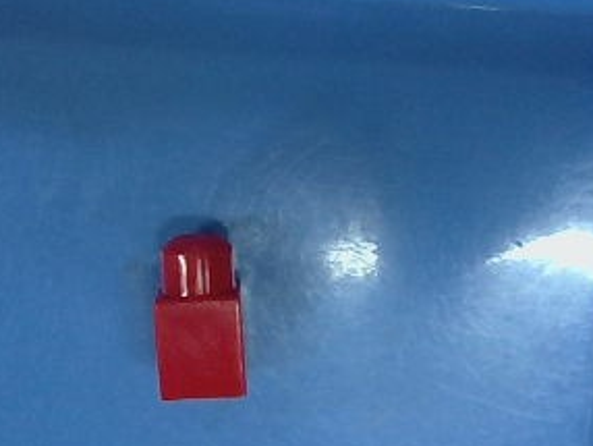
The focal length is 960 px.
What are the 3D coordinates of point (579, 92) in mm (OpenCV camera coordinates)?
(107, -50, 363)

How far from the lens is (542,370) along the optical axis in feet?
1.25

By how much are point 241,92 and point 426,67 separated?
0.230 feet

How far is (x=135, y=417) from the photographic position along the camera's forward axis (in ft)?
1.25

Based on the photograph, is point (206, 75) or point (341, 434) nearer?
point (206, 75)

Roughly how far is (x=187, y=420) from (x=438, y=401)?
100mm

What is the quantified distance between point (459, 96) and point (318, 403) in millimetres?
132

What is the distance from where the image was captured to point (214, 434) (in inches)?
15.09

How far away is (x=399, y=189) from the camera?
1.208ft

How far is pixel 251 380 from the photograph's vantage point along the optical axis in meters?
0.38

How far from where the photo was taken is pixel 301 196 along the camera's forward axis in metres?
0.37

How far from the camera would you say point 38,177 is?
0.36 m

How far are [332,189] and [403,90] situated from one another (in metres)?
0.05

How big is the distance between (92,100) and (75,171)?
0.03 m

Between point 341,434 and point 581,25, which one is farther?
point 341,434

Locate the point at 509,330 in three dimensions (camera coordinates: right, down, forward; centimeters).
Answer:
(8.4, 4.2, 37.9)

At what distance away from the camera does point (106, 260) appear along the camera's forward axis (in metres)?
0.37

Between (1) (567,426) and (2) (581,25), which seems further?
(1) (567,426)

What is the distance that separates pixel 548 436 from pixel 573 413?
0.044ft

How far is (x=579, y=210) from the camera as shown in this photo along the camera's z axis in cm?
37.1

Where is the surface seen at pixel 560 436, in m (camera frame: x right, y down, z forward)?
(0.106, 0.085, 0.387)
